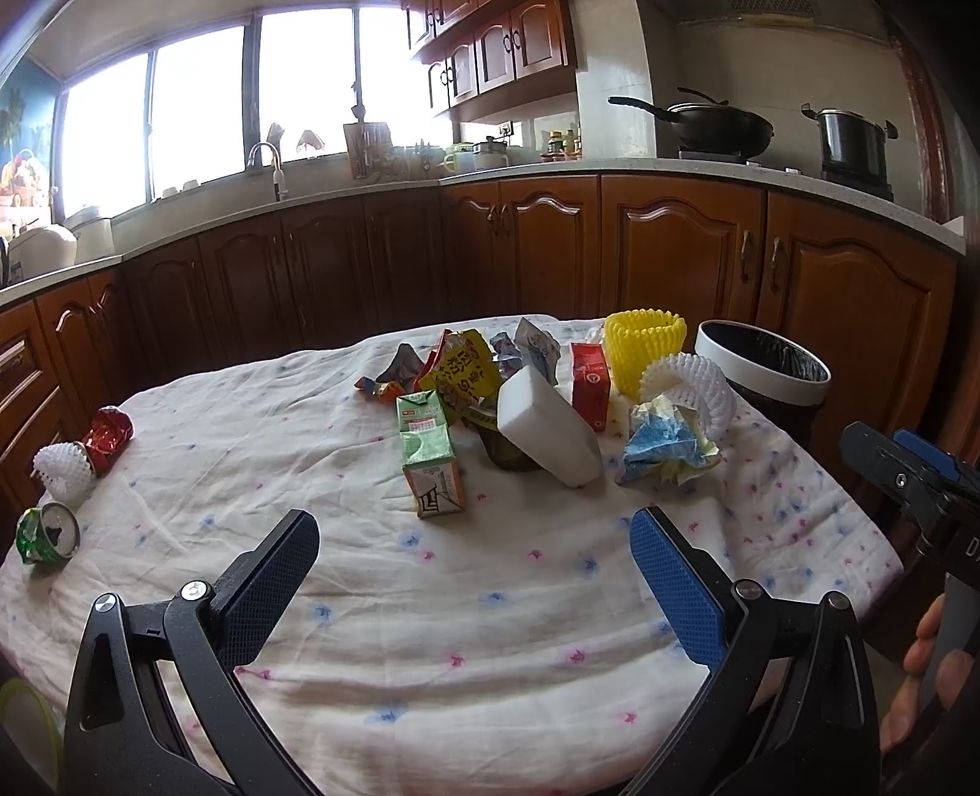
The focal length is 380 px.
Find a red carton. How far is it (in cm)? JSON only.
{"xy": [591, 382], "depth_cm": 28.6}
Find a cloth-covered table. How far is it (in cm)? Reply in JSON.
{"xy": [465, 612], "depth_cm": 17.4}
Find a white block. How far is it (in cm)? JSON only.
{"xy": [547, 425], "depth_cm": 22.2}
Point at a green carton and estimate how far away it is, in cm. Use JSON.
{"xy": [428, 457], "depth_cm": 22.0}
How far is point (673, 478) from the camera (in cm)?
24.3
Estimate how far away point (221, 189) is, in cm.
140.5
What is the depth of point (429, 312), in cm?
173.2
